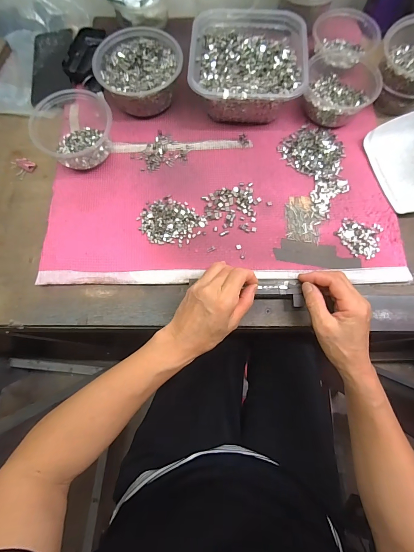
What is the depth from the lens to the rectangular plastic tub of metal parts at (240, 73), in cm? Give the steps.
Edges: (188, 66), (308, 66)
Real size parallel to the image plane ≈ 19.4 cm
Size in the image = 308 - 188 = 120 px
Focal length ≈ 290 px
Distance = focal length * real size / size in the image = 290 * 19.4 / 120 = 46.9 cm
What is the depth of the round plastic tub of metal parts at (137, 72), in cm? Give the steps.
Edges: (138, 26), (139, 118)
Real size parallel to the image plane ≈ 15.0 cm
Size in the image = sqrt((139 - 138)^2 + (118 - 26)^2) = 92 px
Distance = focal length * real size / size in the image = 290 * 15.0 / 92 = 47.3 cm
